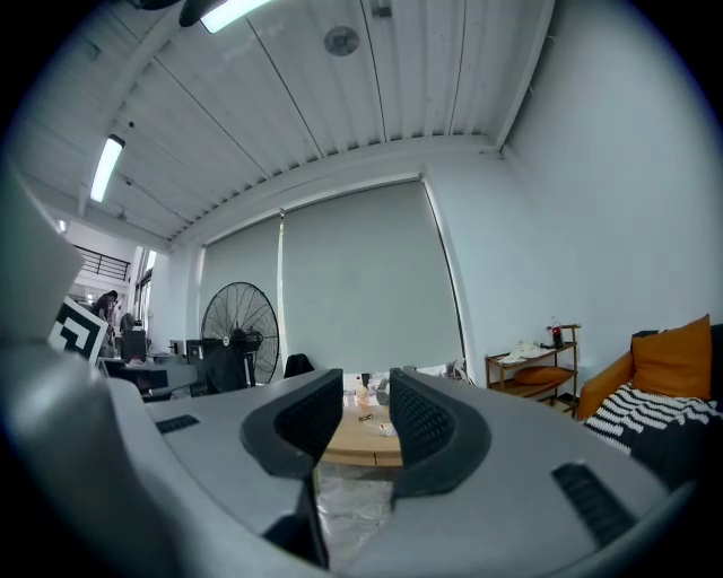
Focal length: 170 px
| which farther the table near (364, 443) or the spot at (383, 218) | the spot at (383, 218) |
| the spot at (447, 216) camera distance | 1.36 meters |
| distance from camera to the spot at (491, 260) | 1.21 meters |
| the spot at (338, 317) distance to camera | 1.58 meters |
| measured distance the table near (364, 443) to the spot at (447, 216) | 1.73 meters |
| distance between the spot at (383, 218) and the spot at (338, 317) | 1.10 meters |
| camera-to-spot at (462, 151) distance | 1.44 meters |
| depth reading for the spot at (356, 218) | 1.74 meters |
